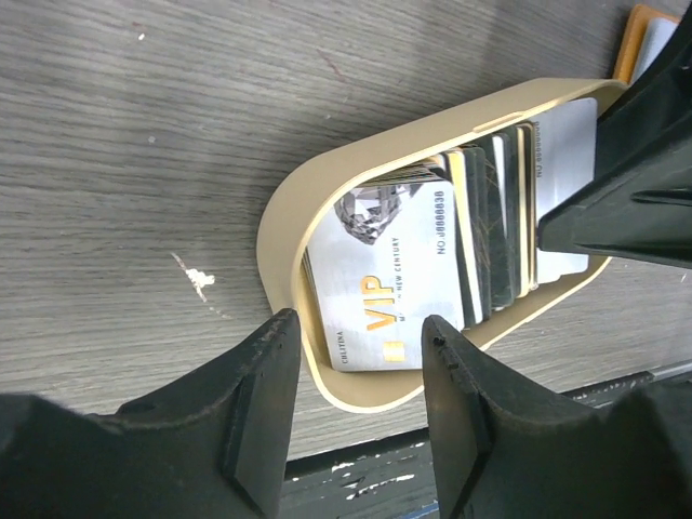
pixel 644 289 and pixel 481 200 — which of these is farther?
pixel 644 289

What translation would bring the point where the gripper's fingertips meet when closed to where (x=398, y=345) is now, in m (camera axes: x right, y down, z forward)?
(0.017, 0.015, 0.036)

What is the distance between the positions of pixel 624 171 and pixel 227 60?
13.7 cm

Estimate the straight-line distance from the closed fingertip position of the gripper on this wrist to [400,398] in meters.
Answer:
0.059

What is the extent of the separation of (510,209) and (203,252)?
4.89 inches

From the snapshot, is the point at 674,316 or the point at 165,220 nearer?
the point at 165,220

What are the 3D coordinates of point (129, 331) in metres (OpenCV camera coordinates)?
(-0.078, 0.026, 0.171)

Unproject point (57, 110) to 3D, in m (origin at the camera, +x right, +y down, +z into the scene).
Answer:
(-0.083, -0.043, 0.138)

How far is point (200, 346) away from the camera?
188 mm

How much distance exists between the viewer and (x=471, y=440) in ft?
0.240

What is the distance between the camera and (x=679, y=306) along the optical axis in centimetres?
42.1

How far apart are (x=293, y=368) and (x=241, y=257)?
0.210 feet

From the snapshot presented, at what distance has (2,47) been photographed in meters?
0.127

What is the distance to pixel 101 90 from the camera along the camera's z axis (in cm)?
14.1

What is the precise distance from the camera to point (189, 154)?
0.160m

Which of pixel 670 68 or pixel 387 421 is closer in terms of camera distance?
pixel 670 68

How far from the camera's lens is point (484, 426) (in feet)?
0.220

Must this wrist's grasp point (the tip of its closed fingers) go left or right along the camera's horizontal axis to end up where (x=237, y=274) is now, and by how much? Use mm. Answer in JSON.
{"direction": "left", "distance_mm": 46}

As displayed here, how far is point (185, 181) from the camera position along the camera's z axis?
0.533ft

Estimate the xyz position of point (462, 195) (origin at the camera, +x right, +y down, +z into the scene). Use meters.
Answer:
(0.044, -0.024, 0.175)

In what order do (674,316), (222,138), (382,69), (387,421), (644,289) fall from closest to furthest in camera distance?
(222,138) < (382,69) < (387,421) < (644,289) < (674,316)

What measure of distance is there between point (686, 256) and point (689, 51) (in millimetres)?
82

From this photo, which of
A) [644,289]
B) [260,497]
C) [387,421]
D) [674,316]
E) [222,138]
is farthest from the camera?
[674,316]

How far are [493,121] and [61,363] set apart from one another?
0.174 m

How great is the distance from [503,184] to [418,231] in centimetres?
4.7

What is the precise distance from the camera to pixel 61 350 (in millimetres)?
162

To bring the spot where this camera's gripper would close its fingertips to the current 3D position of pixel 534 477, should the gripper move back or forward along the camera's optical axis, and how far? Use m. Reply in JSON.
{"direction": "back", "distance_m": 0.096}
